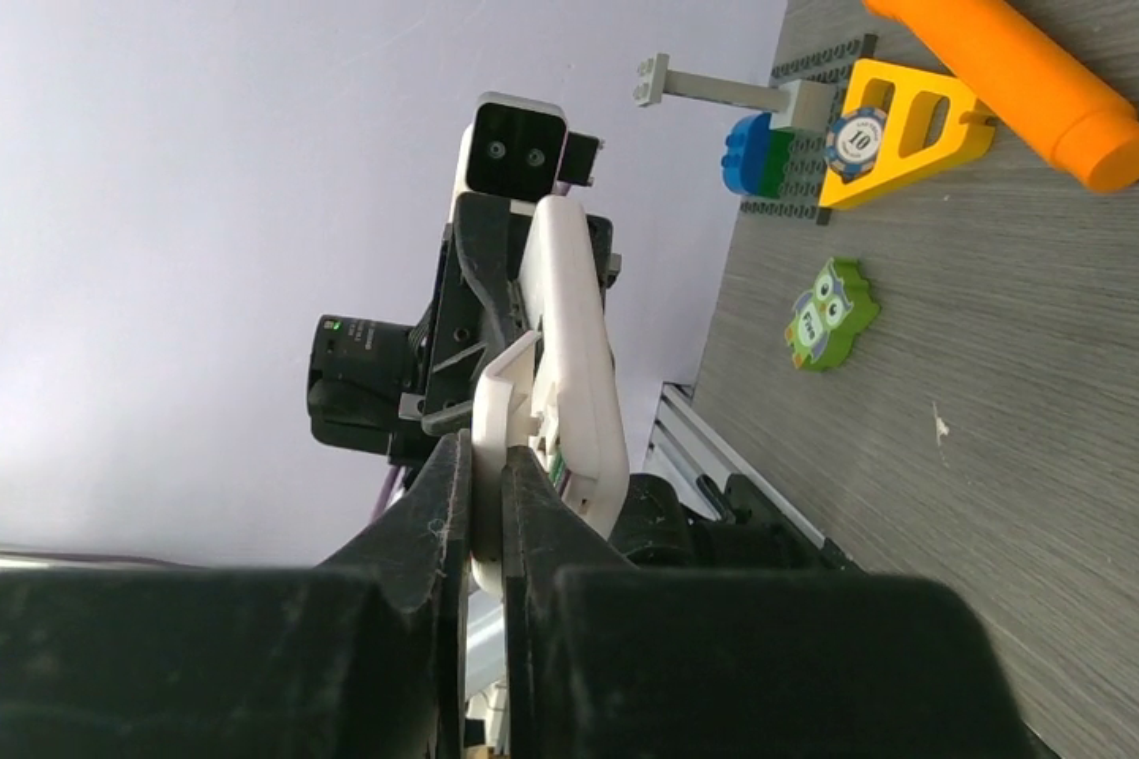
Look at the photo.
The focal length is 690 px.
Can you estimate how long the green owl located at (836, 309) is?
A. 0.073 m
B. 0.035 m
A. 0.073 m
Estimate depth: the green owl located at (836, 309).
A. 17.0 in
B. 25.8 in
A. 17.0 in
